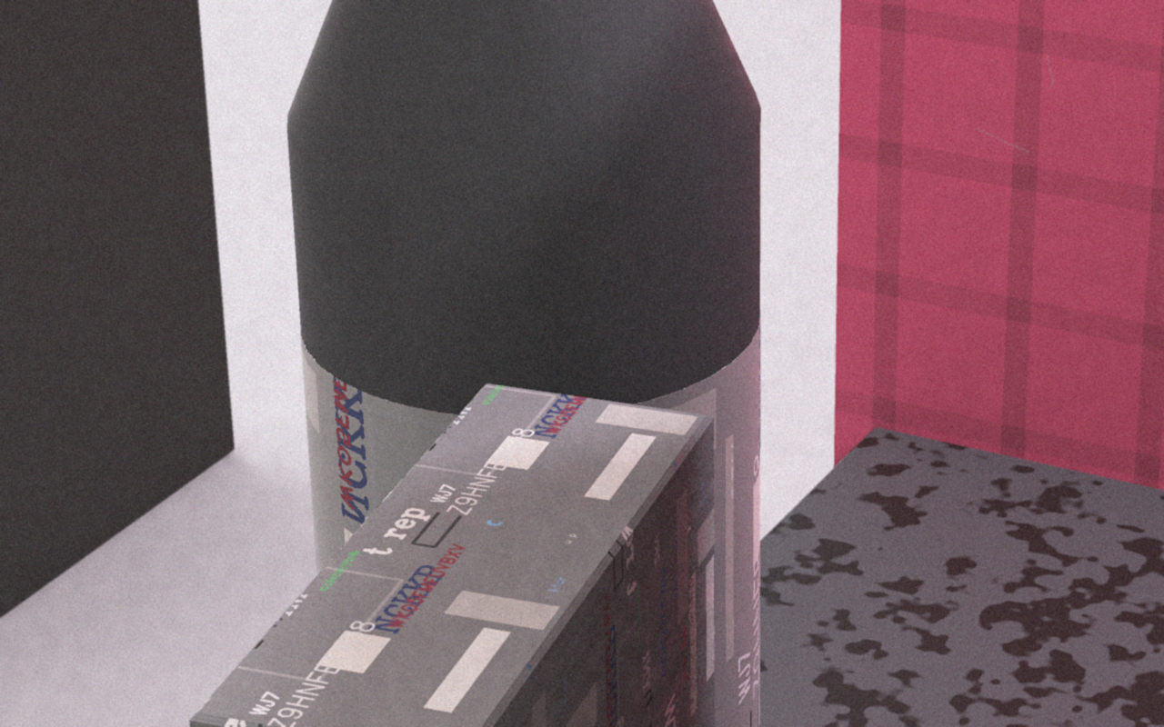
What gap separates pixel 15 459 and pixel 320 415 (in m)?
1.863

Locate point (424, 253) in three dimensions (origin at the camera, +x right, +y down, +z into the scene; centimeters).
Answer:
(-2.4, -1.7, 46.3)

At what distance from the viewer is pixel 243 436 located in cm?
261.4

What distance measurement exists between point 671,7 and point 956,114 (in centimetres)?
29.3

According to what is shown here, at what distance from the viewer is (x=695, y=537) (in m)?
0.426

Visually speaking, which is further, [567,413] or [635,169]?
[635,169]

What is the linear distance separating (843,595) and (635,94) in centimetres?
28.0

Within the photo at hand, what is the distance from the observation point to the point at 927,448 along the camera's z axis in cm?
78.4

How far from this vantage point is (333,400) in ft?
1.603

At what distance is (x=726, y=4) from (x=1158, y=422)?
2.878m

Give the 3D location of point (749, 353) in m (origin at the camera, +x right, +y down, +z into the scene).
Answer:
(0.027, -0.002, 0.494)

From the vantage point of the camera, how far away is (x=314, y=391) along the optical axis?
1.626ft

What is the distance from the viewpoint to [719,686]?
1.674 feet

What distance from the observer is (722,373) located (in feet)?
1.594

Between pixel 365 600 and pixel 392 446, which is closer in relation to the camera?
pixel 365 600

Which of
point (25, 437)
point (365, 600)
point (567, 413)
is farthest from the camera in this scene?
point (25, 437)

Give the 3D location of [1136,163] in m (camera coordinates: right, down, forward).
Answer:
(0.132, -0.048, 0.729)

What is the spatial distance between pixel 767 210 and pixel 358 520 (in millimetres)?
2557

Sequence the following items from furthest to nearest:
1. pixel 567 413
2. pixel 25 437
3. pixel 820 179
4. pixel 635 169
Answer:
pixel 820 179 > pixel 25 437 > pixel 635 169 > pixel 567 413

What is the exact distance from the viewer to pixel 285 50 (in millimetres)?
3488

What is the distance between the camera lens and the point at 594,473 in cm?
41.1

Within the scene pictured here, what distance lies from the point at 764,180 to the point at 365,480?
2634 mm
